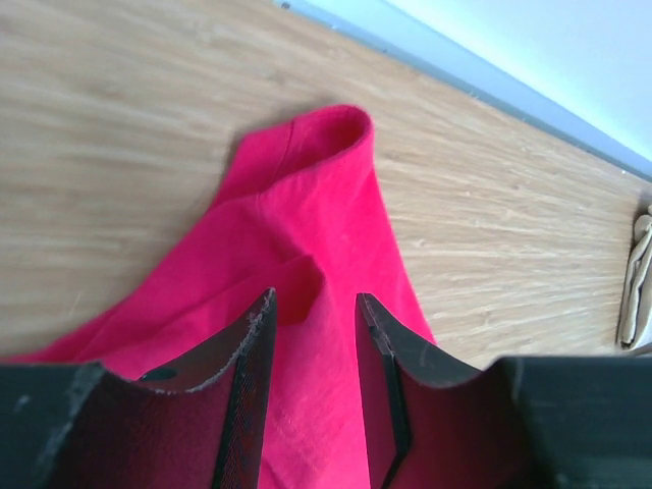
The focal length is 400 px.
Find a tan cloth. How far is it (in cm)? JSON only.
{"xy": [635, 328], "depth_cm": 54.7}
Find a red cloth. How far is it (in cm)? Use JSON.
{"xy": [295, 223], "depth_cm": 18.2}
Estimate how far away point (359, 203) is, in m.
0.215
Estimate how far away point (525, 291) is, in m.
0.365
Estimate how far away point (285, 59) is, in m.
0.183
